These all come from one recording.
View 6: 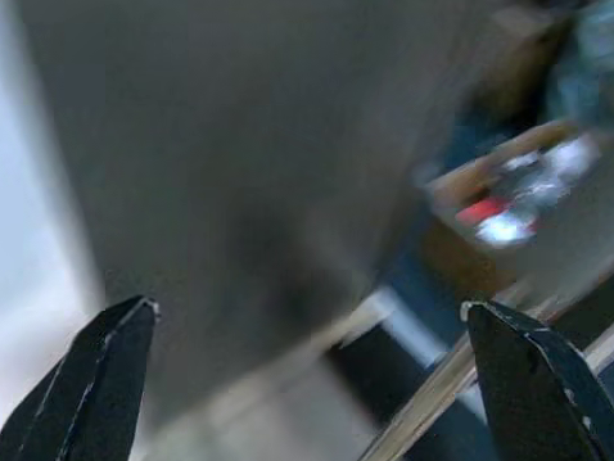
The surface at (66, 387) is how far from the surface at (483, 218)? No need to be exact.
I get 103 centimetres.
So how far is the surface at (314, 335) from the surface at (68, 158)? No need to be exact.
62 centimetres
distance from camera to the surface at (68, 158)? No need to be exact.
Around 31 centimetres.
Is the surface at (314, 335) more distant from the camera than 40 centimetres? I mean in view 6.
Yes.
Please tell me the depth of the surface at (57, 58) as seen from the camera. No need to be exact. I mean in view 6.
Roughly 27 centimetres.
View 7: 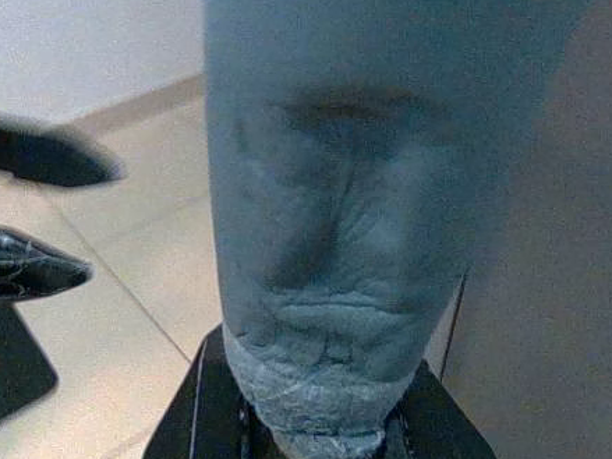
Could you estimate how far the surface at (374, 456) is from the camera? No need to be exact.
Somewhere near 8 centimetres.
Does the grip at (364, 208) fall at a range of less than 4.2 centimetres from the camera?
No.
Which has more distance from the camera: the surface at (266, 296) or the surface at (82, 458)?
Farther: the surface at (82, 458)
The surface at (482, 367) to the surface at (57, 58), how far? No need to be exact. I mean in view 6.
About 26 centimetres apart.
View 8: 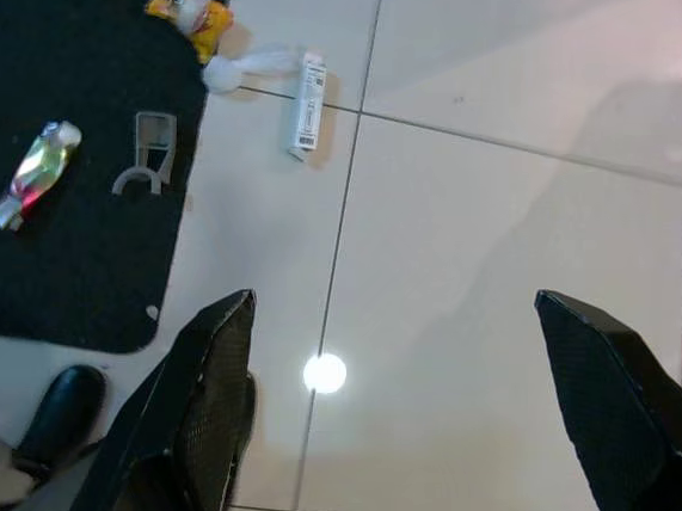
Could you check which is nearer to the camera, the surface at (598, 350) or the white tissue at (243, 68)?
The surface at (598, 350) is nearer the lens.
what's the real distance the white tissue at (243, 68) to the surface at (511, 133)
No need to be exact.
Somewhere around 45 centimetres.
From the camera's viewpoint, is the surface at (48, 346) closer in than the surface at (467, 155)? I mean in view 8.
Yes.
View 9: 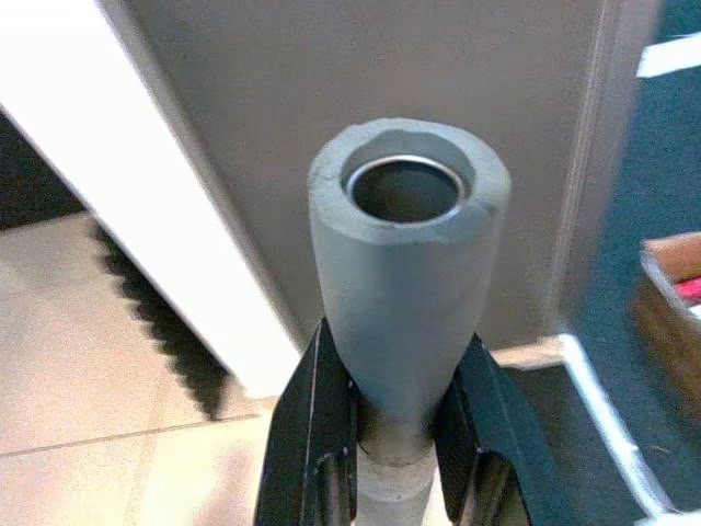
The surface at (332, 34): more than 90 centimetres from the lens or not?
No.
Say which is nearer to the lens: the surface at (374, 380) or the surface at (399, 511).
Pretty sure it's the surface at (374, 380).
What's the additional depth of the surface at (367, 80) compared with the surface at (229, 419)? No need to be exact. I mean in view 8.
67 centimetres more distance.
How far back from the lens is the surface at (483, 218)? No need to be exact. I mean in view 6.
104 centimetres or so.
